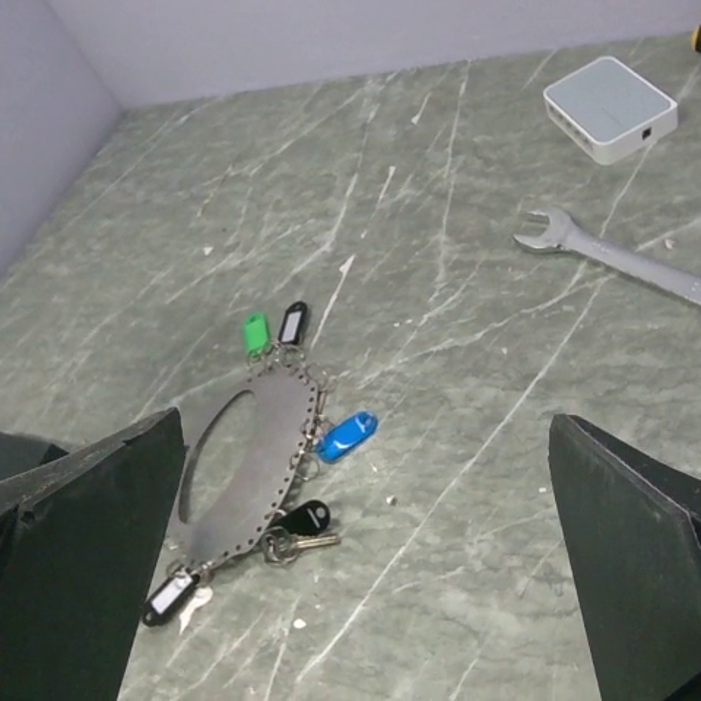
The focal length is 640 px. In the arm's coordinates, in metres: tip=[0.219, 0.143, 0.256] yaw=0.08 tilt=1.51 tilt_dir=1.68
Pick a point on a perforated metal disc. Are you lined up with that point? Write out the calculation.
Perforated metal disc: at (222, 533)
Going straight down, the gripper lands at: (559, 643)
Error right in the image ≈ -0.219 m
Error up in the image ≈ 0.084 m
Image right, in the arm's axes = (cos(yaw), sin(yaw)) = (cos(0.08), sin(0.08)) = (0.997, 0.080)
Image up, in the arm's axes = (-sin(yaw), cos(yaw)) = (-0.080, 0.997)
Move = error right × image right + error up × image up = -0.219 × (0.997, 0.080) + 0.084 × (-0.080, 0.997) = (-0.225, 0.066) m
Target = tip + move = (0.219, 0.143) + (-0.225, 0.066) = (-0.006, 0.209) m
Distance to move = √((-0.225)² + 0.066²) = 0.234 m
Lined up (within 0.02 m)? 0.234 ≥ 0.02, so no
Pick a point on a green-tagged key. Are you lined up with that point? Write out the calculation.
Green-tagged key: at (257, 336)
Going straight down, the gripper lands at: (559, 643)
Error right in the image ≈ -0.217 m
Error up in the image ≈ 0.257 m
Image right, in the arm's axes = (cos(yaw), sin(yaw)) = (cos(0.08), sin(0.08)) = (0.997, 0.080)
Image up, in the arm's axes = (-sin(yaw), cos(yaw)) = (-0.080, 0.997)
Move = error right × image right + error up × image up = -0.217 × (0.997, 0.080) + 0.257 × (-0.080, 0.997) = (-0.237, 0.239) m
Target = tip + move = (0.219, 0.143) + (-0.237, 0.239) = (-0.018, 0.382) m
Distance to move = √((-0.237)² + 0.239²) = 0.337 m
Lined up (within 0.02 m)? 0.337 ≥ 0.02, so no
